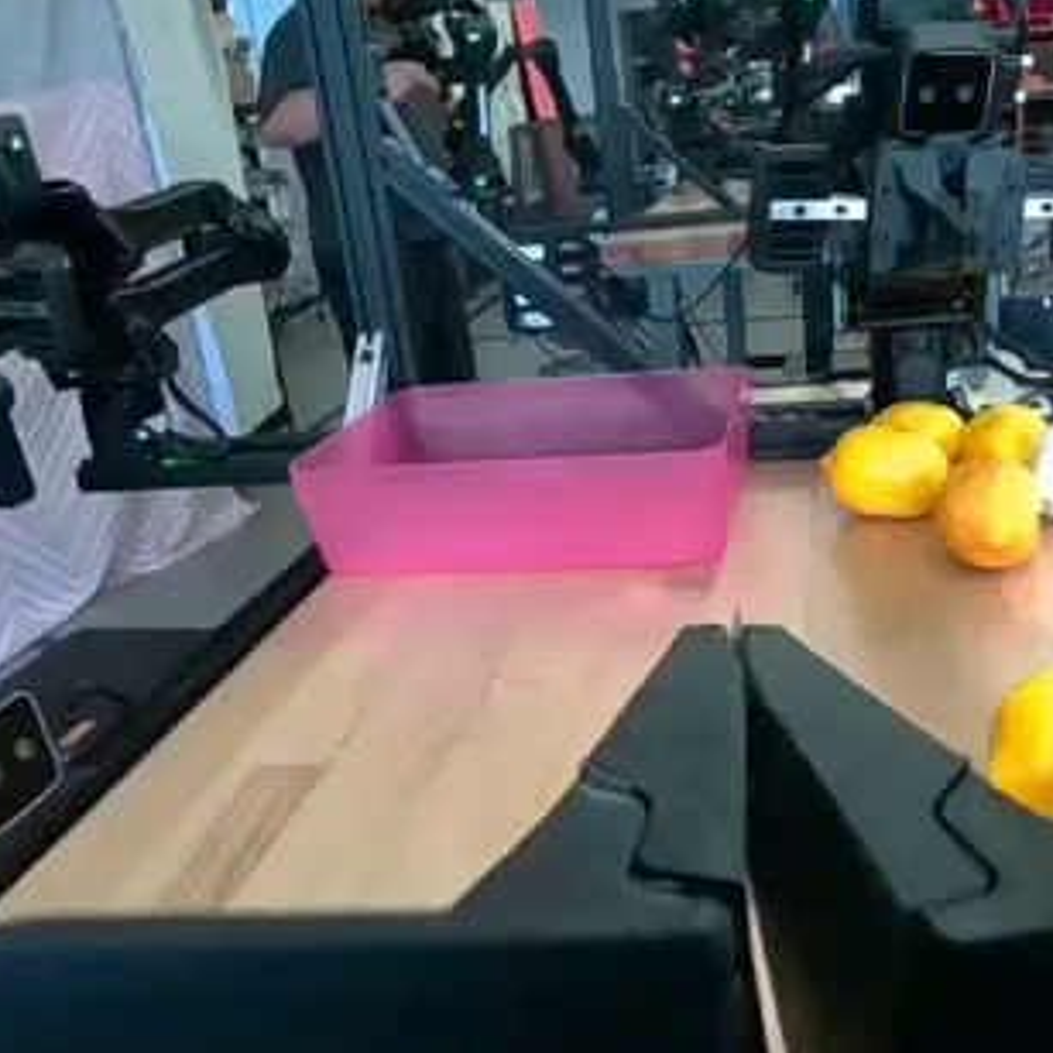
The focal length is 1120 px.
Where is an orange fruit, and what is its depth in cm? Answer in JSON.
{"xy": [986, 505], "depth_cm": 53.7}
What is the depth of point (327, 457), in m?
0.641
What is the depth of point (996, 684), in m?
0.437
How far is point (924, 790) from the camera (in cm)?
7.1
